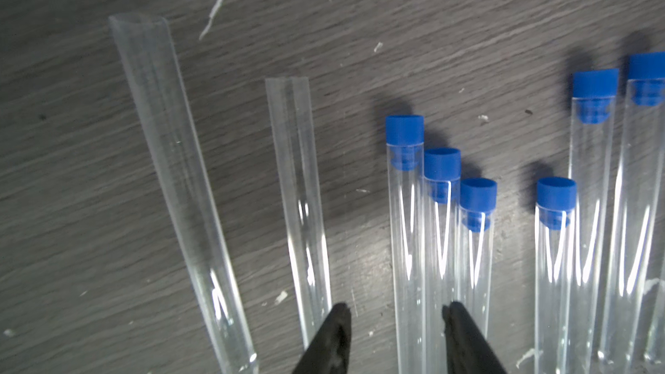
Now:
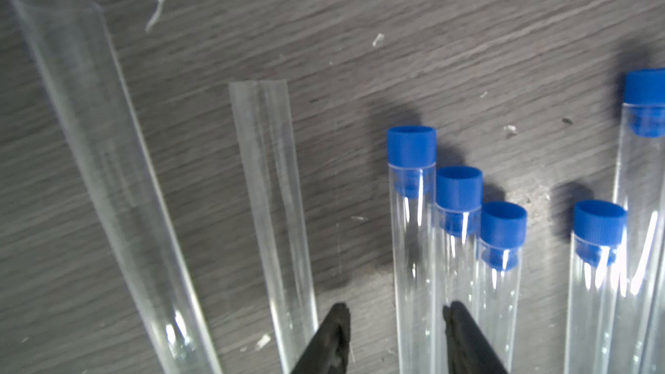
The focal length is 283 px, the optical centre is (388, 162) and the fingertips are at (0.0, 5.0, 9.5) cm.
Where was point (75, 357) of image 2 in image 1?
[123, 309]
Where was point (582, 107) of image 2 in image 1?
[540, 101]
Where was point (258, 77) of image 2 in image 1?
[286, 75]
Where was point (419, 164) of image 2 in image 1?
[410, 142]
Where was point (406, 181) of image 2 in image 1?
[400, 156]
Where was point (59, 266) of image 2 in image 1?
[119, 229]
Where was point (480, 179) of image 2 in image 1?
[459, 155]
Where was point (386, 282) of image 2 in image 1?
[385, 245]
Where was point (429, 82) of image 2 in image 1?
[419, 80]
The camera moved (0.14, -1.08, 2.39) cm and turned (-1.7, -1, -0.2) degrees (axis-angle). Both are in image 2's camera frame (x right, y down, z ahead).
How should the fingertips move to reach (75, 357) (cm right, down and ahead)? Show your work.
In image 1: (123, 309)
Lens distortion: small
With the camera's turn undone = (123, 309) rotated by (1.7, 1, 0.2) degrees = (135, 295)
Shift in y = 295 - 357 = -62 px
Pixels from centre = 295 - 162 = 133 px
Depth = (focal length × move down - pixels from centre × move ahead) / shift = (283 × (-1.08) - 133 × 2.39) / (-62) = (-305.64 - 317.87) / (-62) = -623.51 / (-62) = 10.1 cm
Right of the camera ≈ -11.3 cm
Down from the camera ≈ 6.6 cm
Offset = (right, down, depth) - fingertips = (-11.3, 6.6, 10.1) - (0.0, 5.0, 9.5) = (-11.3, 1.6, 0.6) cm
Would the fingertips close on that exact spot? no
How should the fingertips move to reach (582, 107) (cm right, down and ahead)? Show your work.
In image 1: (540, 101)
Lens distortion: small
With the camera's turn undone = (540, 101) rotated by (1.7, 1, 0.2) degrees = (548, 92)
Shift in x = 548 - 582 = -34 px
Pixels from centre = 548 - 388 = 160 px
Depth = (focal length × move right - pixels from centre × move ahead) / shift = (283 × 0.14 - 160 × 2.39) / (-34) = (39.62 - 382.4) / (-34) = -342.78 / (-34) = 10.1 cm
Right of the camera ≈ 6.9 cm
Down from the camera ≈ -1.8 cm
Offset = (right, down, depth) - fingertips = (6.9, -1.8, 10.1) - (0.0, 5.0, 9.5) = (6.9, -6.8, 0.6) cm
Would the fingertips close on that exact spot? no
